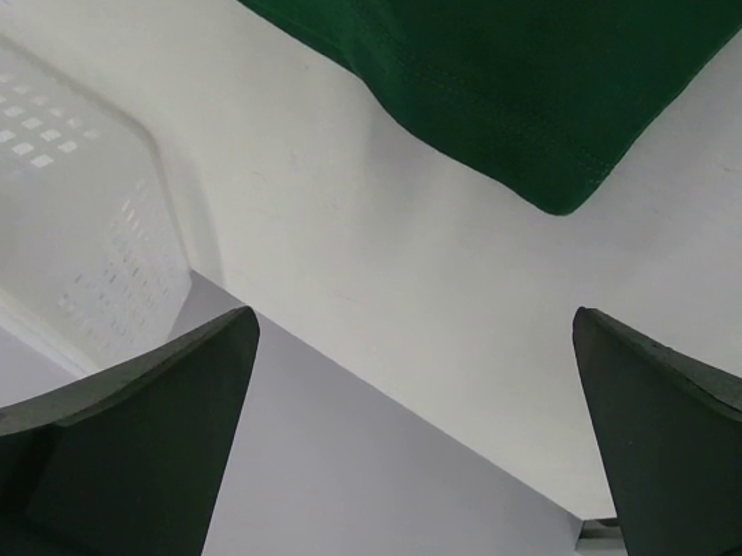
I need to know whether the green cloth at (x=527, y=41) is less than 13 centimeters from the hand's fingertips.
(A) No
(B) Yes
B
